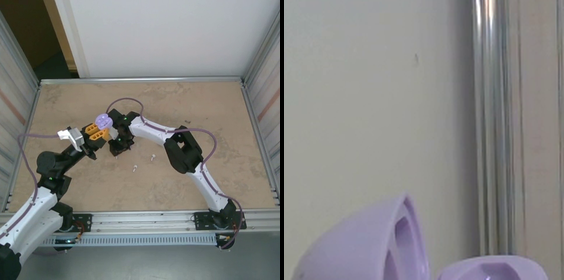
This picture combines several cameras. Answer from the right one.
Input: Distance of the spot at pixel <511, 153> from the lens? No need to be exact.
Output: 97 centimeters
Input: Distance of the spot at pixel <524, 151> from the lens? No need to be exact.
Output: 95 centimeters
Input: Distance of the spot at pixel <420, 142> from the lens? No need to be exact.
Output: 95 centimeters
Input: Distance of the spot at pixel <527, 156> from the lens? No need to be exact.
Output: 95 centimeters
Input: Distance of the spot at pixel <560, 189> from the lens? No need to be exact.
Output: 90 centimeters
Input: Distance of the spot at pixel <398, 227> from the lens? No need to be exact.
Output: 9 centimeters
